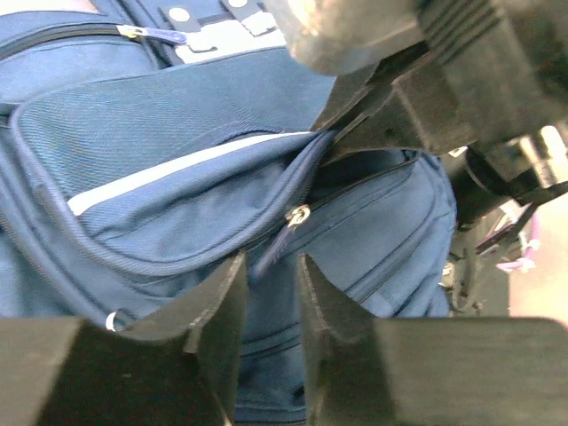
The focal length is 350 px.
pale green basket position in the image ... Not visible.
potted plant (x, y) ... Can't see any potted plant.
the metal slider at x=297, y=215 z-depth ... 0.16m.
